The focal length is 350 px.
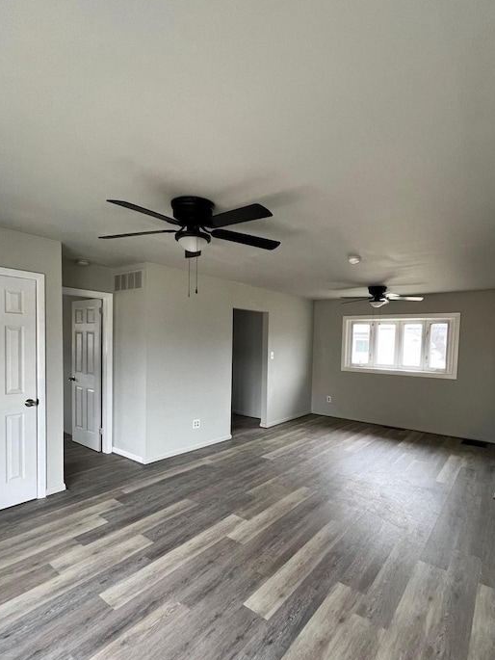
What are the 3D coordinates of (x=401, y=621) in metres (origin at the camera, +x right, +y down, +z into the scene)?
(0.89, 1.70, 1.86)

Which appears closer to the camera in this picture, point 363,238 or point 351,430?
point 363,238

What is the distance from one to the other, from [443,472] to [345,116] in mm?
4331

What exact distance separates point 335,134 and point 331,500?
3.16 metres

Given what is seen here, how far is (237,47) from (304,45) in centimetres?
22

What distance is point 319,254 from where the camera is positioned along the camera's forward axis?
3.74 meters

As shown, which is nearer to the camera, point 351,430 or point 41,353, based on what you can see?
point 41,353

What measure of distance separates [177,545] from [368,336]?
5.58 m

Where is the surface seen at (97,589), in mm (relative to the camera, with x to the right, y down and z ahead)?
(-952, 1655, 2075)

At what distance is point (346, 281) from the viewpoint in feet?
17.2

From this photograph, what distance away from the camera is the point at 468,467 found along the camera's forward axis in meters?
4.38

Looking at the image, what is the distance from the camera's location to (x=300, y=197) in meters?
2.32

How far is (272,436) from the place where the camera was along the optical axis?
566cm

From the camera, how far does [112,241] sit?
11.4 ft

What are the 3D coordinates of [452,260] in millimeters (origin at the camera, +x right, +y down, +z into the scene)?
(2251, -741, 3840)

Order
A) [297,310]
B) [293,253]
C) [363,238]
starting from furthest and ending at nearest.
1. [297,310]
2. [293,253]
3. [363,238]

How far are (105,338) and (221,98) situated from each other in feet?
12.7

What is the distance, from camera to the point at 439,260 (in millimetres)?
3849

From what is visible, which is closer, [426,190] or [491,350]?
[426,190]

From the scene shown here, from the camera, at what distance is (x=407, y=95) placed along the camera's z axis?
4.56ft

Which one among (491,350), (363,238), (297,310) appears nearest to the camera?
(363,238)

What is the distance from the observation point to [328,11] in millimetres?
1081

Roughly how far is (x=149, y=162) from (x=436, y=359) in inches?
234
